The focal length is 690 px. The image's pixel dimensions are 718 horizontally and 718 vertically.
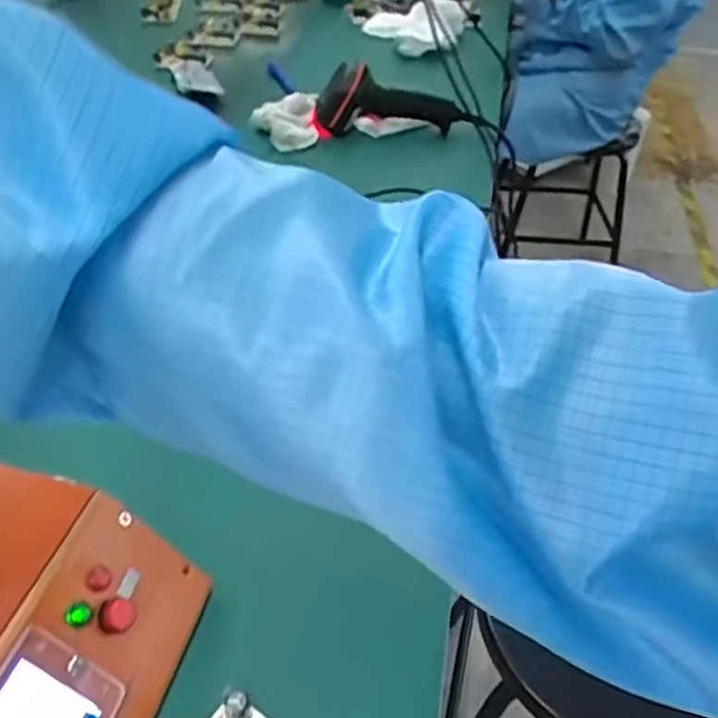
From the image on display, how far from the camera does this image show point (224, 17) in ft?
3.828

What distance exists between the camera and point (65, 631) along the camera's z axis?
327 millimetres

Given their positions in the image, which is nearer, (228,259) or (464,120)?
(228,259)

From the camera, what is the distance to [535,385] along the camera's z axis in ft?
0.686

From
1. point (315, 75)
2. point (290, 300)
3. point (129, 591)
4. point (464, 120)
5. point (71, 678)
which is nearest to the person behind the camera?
point (290, 300)

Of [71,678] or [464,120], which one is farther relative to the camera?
[464,120]

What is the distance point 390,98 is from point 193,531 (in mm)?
653

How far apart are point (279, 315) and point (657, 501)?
11.9 centimetres

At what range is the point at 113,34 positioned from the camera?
3.402 ft

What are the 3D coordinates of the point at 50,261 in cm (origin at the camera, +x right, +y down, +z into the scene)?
(-8.1, -2.6, 18.2)

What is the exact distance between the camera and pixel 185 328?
20.1 cm

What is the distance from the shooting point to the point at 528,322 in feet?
0.716

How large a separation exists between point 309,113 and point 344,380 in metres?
0.722

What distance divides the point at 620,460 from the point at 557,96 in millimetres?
1253

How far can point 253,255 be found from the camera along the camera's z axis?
201mm

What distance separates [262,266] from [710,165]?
2.625m

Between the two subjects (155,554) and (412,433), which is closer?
(412,433)

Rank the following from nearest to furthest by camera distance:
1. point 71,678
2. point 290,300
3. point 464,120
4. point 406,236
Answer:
point 290,300 < point 406,236 < point 71,678 < point 464,120

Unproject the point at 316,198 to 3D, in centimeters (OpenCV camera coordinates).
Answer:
(-1.4, -5.2, 22.6)

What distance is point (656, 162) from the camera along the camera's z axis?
223.9cm

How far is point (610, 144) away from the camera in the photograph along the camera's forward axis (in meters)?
1.518

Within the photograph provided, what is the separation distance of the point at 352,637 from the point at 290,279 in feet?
0.978

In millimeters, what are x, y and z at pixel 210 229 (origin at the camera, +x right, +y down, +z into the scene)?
(-43, -38, 201)
